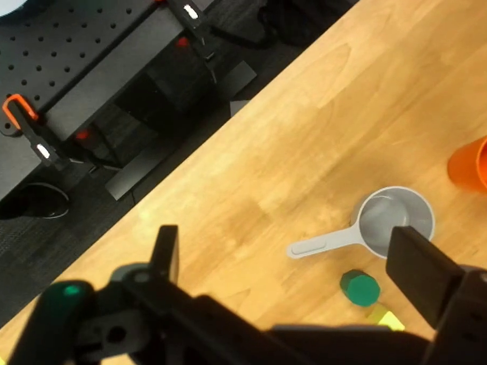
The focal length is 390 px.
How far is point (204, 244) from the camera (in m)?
0.533
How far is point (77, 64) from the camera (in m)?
0.478
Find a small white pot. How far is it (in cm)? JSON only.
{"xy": [381, 220], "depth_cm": 50.9}
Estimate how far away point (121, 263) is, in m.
0.544
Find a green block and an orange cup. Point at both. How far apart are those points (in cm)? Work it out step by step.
Green block: at (361, 289), depth ≈ 47.1 cm
Orange cup: at (467, 166), depth ≈ 44.4 cm
Offset across the image ≈ 18.3 cm
Depth offset = 47.1 - 44.4 = 2.7 cm
Total distance = √(offset across the image² + depth offset²) = √(18.3² + 2.7²) = 18.5 cm
